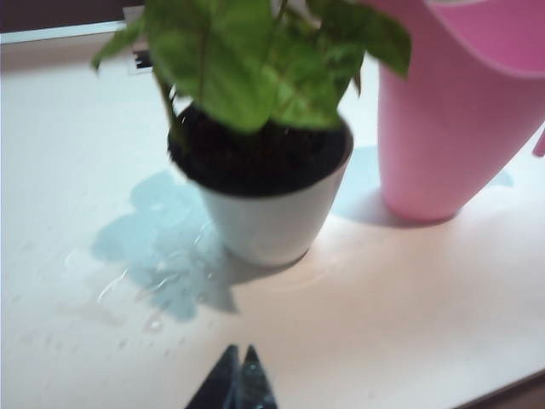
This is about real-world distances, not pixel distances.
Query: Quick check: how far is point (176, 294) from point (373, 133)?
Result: It's about 0.326 m.
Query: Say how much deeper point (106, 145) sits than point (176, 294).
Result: 0.137 m more distance.
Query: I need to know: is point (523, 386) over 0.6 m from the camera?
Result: Nope
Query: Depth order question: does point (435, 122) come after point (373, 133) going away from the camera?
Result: Nope
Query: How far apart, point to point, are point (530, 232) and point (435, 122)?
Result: About 0.205 m apart.
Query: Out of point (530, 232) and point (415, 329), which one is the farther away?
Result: Point (530, 232), I'd say.
